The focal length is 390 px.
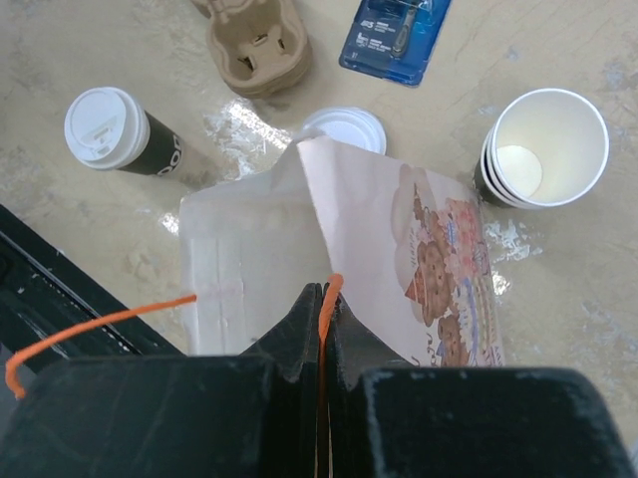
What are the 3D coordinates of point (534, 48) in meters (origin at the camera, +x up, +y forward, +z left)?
(0.224, 0.441, -0.237)

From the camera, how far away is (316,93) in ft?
1.589

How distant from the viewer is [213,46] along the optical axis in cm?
43.3

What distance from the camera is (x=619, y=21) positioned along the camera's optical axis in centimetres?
42.7

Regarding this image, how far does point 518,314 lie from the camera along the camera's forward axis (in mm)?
433

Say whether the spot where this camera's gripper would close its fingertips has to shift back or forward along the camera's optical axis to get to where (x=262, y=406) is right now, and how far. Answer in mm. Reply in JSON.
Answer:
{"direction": "back", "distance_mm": 115}

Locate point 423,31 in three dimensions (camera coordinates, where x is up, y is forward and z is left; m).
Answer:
(0.253, 0.460, -0.114)

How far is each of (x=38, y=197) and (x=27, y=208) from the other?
2.3cm

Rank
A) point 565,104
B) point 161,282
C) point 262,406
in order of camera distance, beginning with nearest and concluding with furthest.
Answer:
point 262,406
point 565,104
point 161,282

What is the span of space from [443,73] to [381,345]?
451 mm

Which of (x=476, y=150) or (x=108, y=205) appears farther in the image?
(x=108, y=205)

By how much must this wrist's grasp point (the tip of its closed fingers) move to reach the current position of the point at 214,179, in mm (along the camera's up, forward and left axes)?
(102, 354, 142)

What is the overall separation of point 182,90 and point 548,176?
45.2 cm

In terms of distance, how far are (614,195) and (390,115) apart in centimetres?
26.2

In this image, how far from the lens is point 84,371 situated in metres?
0.033

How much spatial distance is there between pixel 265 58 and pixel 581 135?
344 millimetres

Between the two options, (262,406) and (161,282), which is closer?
(262,406)

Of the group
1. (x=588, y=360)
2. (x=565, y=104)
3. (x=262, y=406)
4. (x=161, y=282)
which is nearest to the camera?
(x=262, y=406)

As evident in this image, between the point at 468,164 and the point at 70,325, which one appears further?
the point at 70,325

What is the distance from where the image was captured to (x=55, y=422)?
1.20 inches

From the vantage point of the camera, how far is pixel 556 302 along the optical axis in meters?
0.427

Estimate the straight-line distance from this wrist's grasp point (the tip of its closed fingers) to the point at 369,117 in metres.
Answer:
0.349

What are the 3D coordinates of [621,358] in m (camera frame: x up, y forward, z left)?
(-0.122, 0.414, -0.315)

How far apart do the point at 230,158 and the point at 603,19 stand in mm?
458

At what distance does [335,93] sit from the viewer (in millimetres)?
480

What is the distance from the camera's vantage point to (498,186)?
1.070 feet

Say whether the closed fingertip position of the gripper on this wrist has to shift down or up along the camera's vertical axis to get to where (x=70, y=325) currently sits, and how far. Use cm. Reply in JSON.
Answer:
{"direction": "down", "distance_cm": 9.1}
